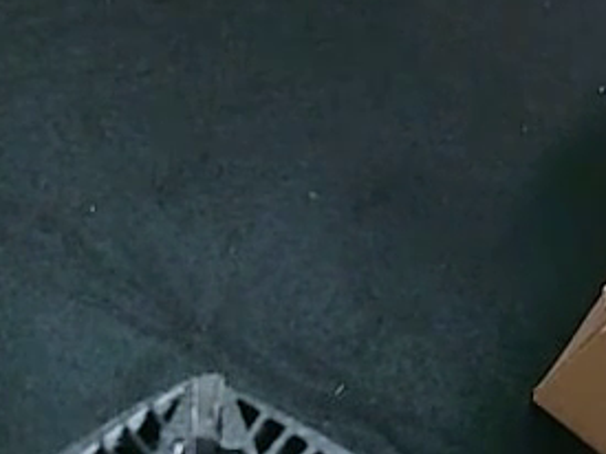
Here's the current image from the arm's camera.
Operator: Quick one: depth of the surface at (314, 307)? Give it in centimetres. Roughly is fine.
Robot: Approx. 23 cm.
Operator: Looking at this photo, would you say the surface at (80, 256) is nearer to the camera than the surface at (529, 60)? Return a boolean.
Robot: True
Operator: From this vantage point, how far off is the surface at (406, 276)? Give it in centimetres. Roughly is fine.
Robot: Approx. 25 cm.
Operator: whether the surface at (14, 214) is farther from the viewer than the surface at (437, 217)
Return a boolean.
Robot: False
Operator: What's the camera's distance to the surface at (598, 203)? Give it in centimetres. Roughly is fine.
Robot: Approx. 29 cm.
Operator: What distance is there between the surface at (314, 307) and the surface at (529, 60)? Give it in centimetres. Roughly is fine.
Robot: Approx. 13 cm.
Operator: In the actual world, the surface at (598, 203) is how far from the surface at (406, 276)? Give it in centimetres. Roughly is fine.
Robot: Approx. 7 cm.
